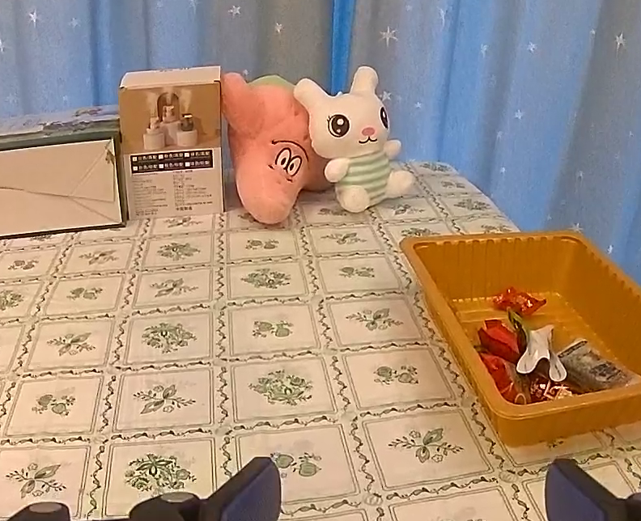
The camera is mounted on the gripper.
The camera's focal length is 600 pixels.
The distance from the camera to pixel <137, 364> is 52.3cm.
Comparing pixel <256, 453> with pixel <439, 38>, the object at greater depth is pixel <439, 38>.
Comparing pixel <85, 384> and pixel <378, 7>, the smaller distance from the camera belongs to pixel <85, 384>.
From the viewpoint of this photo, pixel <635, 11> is 85.5cm away.
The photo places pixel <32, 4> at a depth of 94.2cm.
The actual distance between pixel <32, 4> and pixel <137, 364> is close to 78.9cm.
